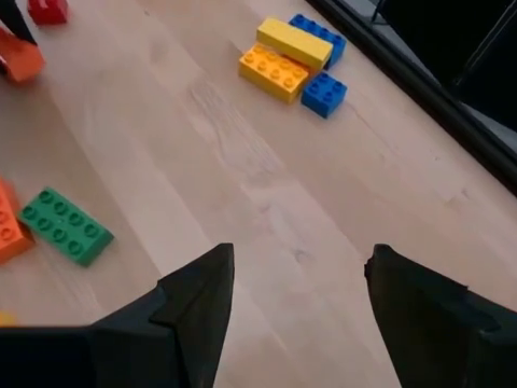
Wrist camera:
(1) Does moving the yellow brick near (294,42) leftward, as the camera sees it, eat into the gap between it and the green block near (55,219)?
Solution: Yes.
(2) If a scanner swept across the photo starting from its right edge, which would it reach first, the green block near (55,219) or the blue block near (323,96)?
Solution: The blue block.
